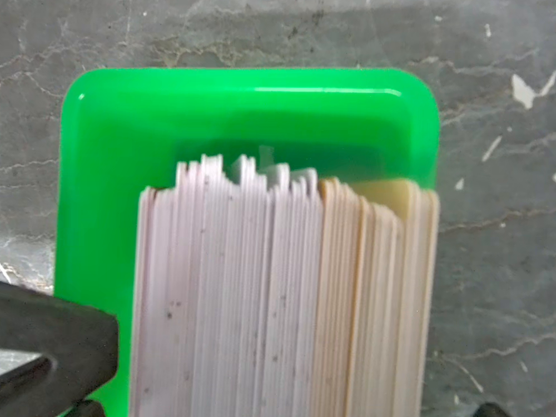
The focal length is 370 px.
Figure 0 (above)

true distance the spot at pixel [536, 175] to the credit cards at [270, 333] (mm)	88
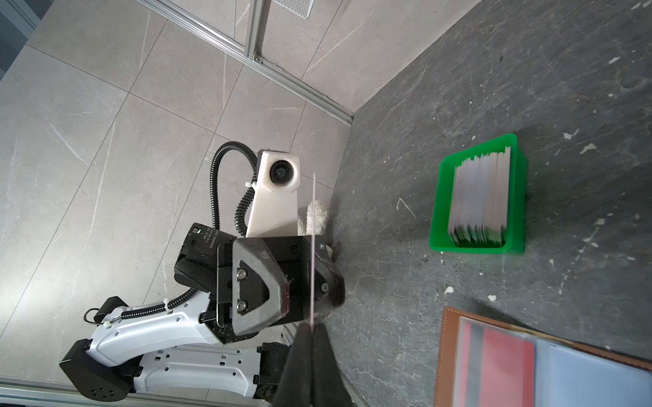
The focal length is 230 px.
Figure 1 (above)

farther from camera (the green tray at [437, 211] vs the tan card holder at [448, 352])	green tray
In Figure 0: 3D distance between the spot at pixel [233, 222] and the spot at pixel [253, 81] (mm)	32
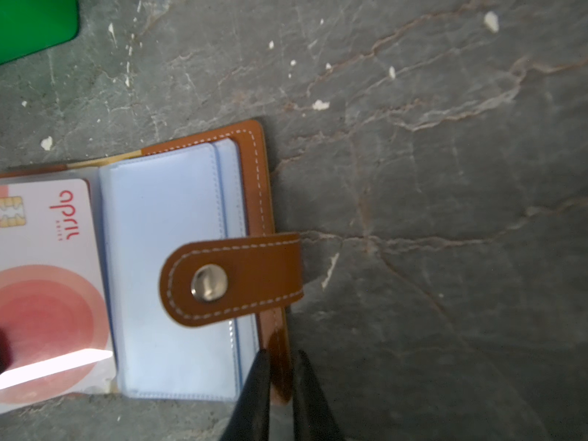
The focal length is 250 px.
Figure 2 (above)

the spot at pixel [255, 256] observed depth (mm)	73
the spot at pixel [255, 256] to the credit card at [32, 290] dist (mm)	97
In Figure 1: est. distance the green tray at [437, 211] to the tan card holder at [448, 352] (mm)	160
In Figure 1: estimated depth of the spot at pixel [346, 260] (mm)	562
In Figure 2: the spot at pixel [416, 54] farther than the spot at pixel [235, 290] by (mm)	20
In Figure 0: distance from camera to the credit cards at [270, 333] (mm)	77
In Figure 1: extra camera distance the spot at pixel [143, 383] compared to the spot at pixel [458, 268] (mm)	56
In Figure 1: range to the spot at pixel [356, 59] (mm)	688
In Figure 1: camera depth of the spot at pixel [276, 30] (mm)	696
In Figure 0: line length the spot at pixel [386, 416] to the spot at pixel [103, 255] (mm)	84
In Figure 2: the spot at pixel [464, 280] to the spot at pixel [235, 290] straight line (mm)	77
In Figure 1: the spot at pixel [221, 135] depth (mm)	761
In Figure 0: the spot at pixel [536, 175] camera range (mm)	106
